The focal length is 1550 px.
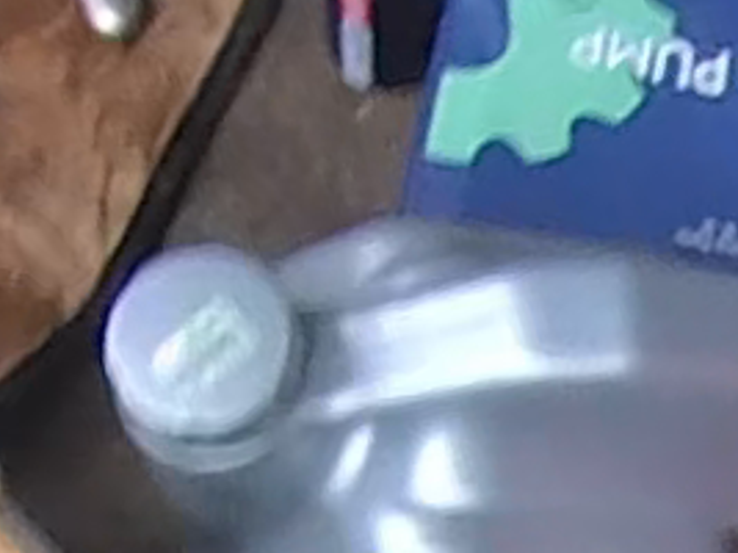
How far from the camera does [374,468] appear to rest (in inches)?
15.91

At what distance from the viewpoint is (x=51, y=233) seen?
0.683 m

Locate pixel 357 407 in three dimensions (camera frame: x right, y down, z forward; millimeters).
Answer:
(-3, 32, 385)

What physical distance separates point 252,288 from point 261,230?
0.337 m

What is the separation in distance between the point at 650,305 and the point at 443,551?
8.6 centimetres

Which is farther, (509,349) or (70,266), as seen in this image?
(70,266)

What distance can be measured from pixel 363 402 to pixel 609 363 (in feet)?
0.204

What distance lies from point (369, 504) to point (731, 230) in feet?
0.743

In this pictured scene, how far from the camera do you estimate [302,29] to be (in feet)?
2.334

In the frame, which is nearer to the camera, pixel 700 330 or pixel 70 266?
pixel 700 330

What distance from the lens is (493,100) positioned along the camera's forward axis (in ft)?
1.925

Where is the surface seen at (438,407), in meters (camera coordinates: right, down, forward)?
(0.017, 0.032, 0.384)

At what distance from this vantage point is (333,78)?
0.713 meters

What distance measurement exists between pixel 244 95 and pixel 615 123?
19.7 cm

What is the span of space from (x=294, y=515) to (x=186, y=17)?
0.368m

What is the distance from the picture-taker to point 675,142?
58.5 centimetres

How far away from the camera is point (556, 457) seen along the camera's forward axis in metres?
0.402

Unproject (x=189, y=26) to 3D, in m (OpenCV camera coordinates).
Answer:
(-0.084, -0.117, 0.727)

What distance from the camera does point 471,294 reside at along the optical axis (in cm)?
37.4

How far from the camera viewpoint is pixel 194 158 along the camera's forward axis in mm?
703
